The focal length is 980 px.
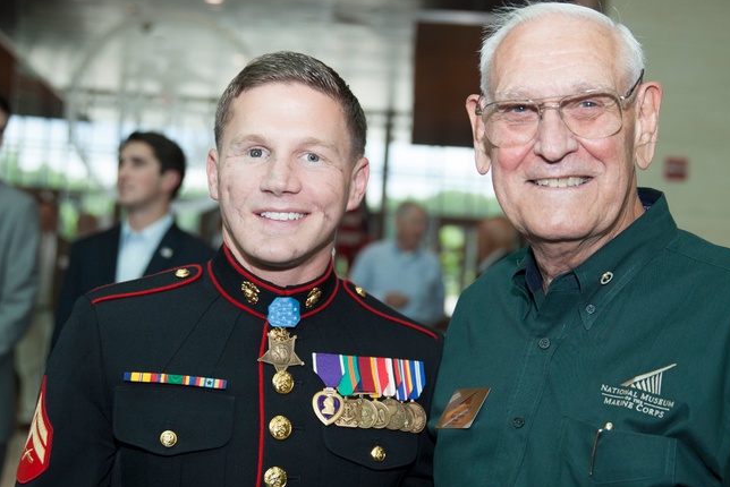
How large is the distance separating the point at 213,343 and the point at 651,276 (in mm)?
681

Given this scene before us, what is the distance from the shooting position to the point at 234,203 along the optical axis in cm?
152

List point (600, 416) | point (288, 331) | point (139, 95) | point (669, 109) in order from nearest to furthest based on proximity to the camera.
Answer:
1. point (600, 416)
2. point (288, 331)
3. point (669, 109)
4. point (139, 95)

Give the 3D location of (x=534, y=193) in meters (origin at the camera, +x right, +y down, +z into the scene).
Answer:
(0.25, -0.08, 1.47)

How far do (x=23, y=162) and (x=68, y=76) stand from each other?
0.77 m

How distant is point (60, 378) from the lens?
1.51m

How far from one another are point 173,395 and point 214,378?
0.07m

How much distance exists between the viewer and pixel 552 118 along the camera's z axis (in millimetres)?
1451

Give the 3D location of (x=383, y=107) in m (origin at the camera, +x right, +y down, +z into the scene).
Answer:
(0.16, -1.18, 8.52)

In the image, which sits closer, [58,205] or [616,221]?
[616,221]

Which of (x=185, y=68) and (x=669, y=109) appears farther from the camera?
(x=185, y=68)

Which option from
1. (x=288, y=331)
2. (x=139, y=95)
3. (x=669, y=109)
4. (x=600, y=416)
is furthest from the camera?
(x=139, y=95)

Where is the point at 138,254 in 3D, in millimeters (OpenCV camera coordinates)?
(-883, 42, 3815)

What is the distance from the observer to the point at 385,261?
21.9 ft

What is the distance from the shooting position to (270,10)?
7.77 meters

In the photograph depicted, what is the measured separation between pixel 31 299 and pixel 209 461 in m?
2.05

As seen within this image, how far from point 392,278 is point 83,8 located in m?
3.53

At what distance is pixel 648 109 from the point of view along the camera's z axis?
153 cm

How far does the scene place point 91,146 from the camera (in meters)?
7.52

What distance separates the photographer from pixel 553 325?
147 cm

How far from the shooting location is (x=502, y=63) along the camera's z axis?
151cm

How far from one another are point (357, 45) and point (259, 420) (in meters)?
7.20

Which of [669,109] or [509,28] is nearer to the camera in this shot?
[509,28]
